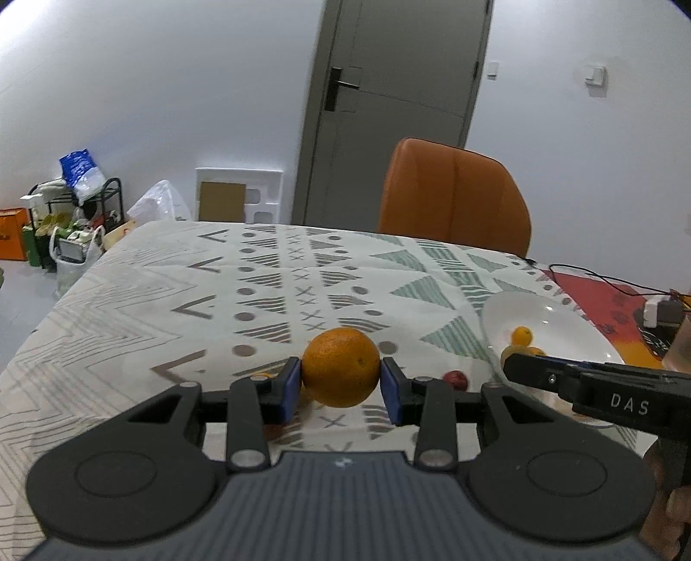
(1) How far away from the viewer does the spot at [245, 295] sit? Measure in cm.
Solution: About 32.0 cm.
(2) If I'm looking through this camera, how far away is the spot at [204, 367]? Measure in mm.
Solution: The depth is 227 mm.
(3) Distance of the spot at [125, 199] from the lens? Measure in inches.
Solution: Around 57.5 in.
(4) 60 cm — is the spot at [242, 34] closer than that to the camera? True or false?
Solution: false
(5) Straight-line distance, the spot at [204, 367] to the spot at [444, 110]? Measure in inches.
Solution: Best guess: 69.2 in.
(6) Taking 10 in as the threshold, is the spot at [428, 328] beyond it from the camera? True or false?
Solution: true
